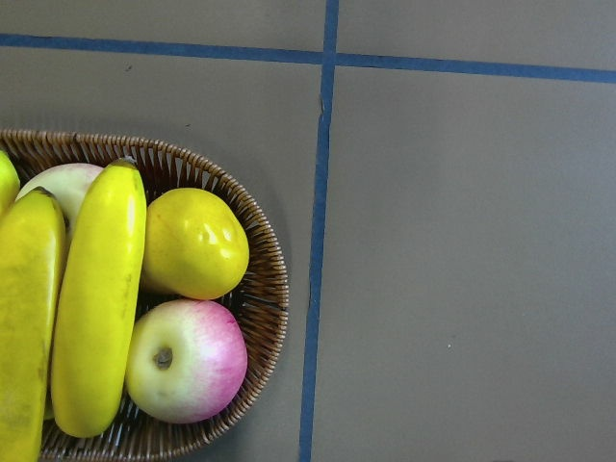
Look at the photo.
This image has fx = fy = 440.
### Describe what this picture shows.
A basket of fruit, including bananas, apples and a round yellow fruit, sits at the left on a grayish-brown surface crossed by blue lines.

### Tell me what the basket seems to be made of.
It seems to be made of woven brown wicker.

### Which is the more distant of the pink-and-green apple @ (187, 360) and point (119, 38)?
point (119, 38)

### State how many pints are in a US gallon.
There are eight pints in a US gallon.

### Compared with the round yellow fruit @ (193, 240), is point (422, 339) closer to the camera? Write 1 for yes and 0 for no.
0

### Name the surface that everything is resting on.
A grayish-brown surface with blue lines

